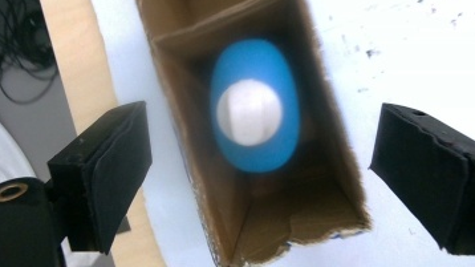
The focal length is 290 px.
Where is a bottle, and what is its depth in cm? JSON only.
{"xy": [254, 113], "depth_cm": 13.3}
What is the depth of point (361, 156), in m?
0.31
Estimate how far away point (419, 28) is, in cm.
30.3
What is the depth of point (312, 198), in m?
0.24
